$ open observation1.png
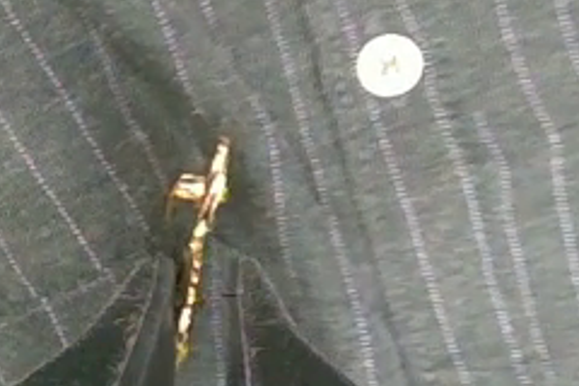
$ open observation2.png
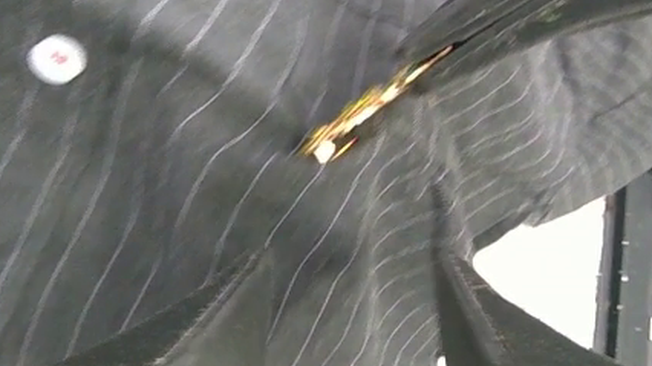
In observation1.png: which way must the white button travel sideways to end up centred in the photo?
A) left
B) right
A) left
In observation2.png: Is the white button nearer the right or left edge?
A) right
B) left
B) left
